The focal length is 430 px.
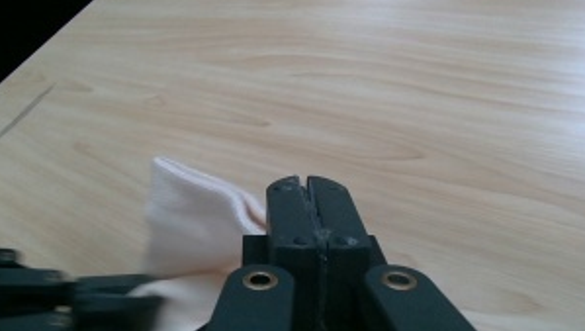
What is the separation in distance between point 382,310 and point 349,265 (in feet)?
0.05

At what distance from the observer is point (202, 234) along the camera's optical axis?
196mm

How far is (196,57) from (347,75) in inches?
5.12

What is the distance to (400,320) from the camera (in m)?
0.06

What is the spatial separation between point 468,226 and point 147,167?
0.20 metres

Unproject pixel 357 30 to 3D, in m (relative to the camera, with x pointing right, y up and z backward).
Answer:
(0.046, 0.098, -0.317)

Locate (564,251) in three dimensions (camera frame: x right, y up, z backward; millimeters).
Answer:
(115, -37, -184)

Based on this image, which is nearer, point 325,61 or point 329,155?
point 329,155

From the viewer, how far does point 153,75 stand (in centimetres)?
34.4

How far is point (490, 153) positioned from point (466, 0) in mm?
139

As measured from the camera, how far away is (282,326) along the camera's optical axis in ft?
0.20

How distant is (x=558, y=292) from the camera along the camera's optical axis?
0.17 metres

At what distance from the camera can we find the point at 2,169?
315 mm

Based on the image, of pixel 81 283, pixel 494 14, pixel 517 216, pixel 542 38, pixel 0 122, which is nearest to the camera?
pixel 81 283

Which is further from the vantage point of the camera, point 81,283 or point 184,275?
point 184,275

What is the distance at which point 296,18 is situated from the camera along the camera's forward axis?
34.5 cm

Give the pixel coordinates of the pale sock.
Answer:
(192, 214)

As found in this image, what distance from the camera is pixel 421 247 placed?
19.9 cm
